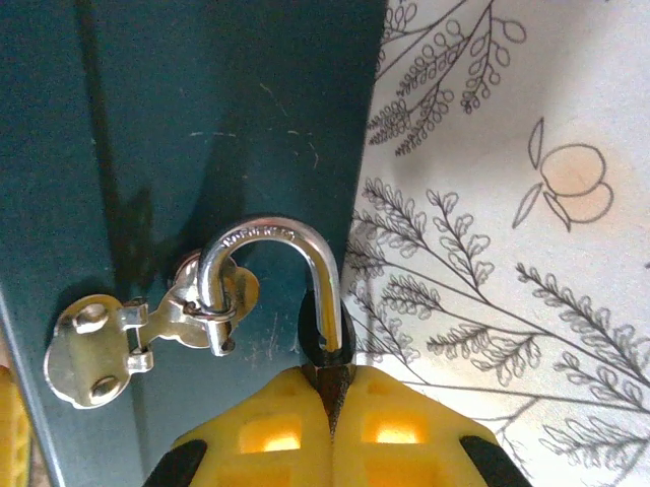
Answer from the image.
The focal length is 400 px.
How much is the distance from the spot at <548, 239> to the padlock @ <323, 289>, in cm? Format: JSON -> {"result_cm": 4.3}
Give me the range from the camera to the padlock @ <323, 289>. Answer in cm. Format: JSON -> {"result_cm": 7.9}
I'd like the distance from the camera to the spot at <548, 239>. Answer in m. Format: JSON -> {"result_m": 0.071}
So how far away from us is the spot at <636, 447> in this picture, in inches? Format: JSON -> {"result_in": 2.7}
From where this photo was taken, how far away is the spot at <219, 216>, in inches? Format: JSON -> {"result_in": 3.2}
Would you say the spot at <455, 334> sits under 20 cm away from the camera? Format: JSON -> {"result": true}
